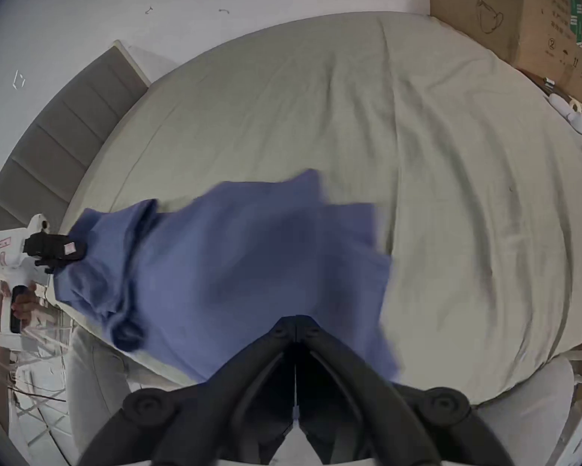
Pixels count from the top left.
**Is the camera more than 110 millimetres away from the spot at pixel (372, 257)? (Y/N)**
Y.

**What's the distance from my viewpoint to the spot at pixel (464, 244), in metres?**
Somewhere near 0.14 metres.

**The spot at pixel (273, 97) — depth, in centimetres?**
I'd say 30 centimetres.

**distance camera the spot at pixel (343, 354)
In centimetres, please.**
The camera is 7 centimetres from the spot at pixel (343, 354).

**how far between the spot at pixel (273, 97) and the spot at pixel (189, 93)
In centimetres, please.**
Somewhere around 32 centimetres.

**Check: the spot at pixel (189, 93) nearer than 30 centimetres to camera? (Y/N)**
N.

